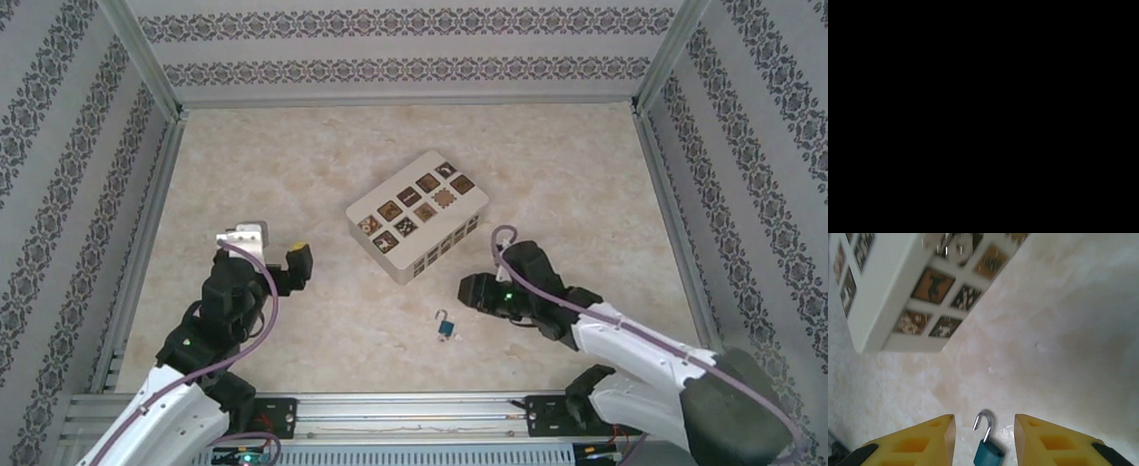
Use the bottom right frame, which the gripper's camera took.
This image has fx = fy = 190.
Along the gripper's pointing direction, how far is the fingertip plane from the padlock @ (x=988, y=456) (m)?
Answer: 0.04 m from the fingertips.
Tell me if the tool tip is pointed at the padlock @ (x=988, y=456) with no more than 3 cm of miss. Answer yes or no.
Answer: no
